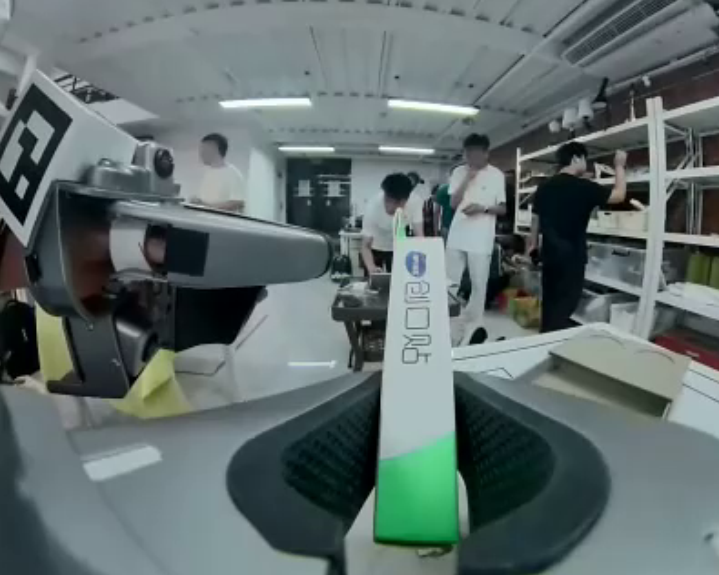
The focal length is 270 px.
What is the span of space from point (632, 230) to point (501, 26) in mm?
2137

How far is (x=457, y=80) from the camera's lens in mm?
2744

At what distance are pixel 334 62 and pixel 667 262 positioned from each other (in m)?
3.887

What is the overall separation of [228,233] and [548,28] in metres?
3.082

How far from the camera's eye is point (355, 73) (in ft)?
9.243

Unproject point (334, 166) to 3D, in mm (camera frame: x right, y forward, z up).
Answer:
(-573, 5148, 2360)

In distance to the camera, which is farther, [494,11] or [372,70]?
[372,70]

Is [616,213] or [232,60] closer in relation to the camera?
[616,213]

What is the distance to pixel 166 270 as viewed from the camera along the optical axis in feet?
0.375

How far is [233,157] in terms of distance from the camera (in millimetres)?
4672

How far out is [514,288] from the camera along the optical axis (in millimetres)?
2891

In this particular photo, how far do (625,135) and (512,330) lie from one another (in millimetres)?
2066

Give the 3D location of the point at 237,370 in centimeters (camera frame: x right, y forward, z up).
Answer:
(-86.7, 196.2, -59.7)

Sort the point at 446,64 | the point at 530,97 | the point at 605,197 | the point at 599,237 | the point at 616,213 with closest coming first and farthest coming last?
the point at 605,197, the point at 616,213, the point at 599,237, the point at 446,64, the point at 530,97

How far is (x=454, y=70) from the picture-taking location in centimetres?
248.8

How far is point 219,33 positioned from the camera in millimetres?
1961

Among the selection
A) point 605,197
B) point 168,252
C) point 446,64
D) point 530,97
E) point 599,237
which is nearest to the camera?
point 168,252

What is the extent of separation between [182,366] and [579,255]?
9.566ft

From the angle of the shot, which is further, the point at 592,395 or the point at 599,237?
the point at 599,237

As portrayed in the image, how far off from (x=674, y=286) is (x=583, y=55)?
2127mm

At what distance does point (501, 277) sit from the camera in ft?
9.268

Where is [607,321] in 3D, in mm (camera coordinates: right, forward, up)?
(2049, 1776, -392)

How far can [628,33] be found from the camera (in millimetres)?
839
